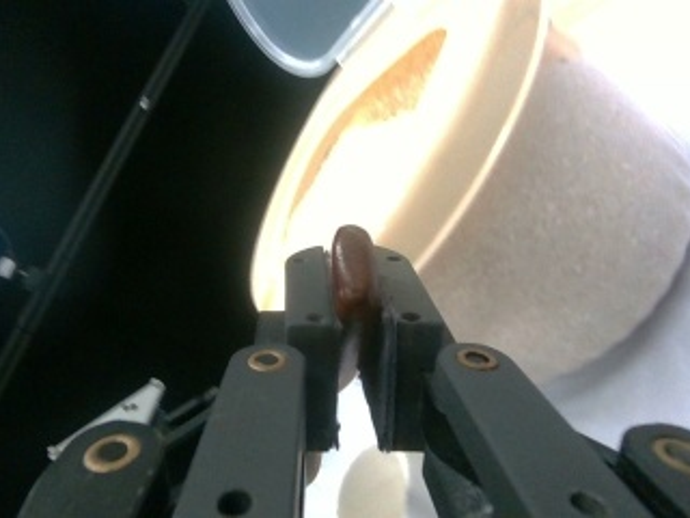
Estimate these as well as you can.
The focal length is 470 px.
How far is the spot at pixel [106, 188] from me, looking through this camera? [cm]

Approx. 113.2 cm

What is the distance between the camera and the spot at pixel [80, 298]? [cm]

Approx. 107.7 cm

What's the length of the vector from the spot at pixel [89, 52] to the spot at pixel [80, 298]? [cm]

Approx. 63.8 cm

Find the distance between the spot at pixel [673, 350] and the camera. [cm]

Approx. 21.1 cm

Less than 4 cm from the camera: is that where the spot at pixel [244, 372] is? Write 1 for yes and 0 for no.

0

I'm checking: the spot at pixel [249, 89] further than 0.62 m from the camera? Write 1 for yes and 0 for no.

1

